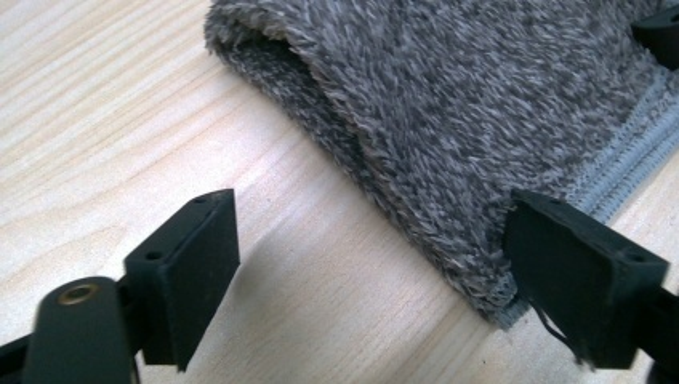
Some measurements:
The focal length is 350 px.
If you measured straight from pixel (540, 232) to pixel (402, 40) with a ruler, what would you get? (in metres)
about 0.066 metres
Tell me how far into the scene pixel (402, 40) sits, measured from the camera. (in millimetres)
about 103 millimetres
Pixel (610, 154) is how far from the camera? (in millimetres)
about 104 millimetres
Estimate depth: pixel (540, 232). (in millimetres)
about 79 millimetres
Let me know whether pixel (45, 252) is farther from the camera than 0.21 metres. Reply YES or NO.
NO
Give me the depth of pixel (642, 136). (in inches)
about 4.3 inches
